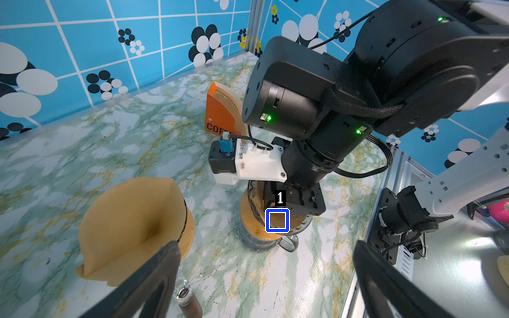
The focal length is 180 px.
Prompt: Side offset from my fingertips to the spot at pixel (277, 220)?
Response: 20 millimetres to the right

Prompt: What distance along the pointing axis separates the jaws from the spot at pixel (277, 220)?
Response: 115 millimetres

